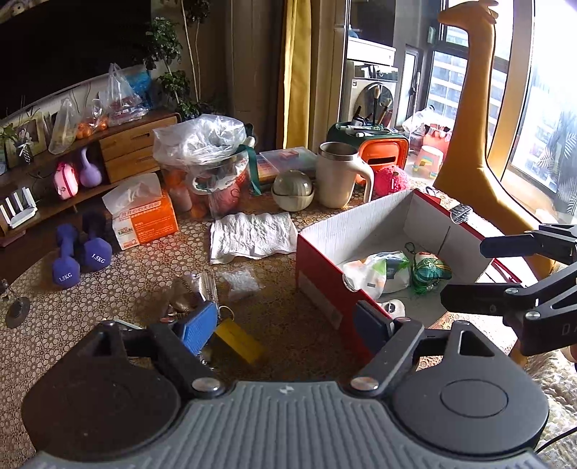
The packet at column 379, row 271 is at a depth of 0.39 m.
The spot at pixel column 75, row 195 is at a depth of 1.27 m.
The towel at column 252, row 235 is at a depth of 0.53 m.
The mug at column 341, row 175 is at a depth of 0.55 m.
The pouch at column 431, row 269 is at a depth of 0.38 m.
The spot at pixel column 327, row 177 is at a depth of 0.56 m.
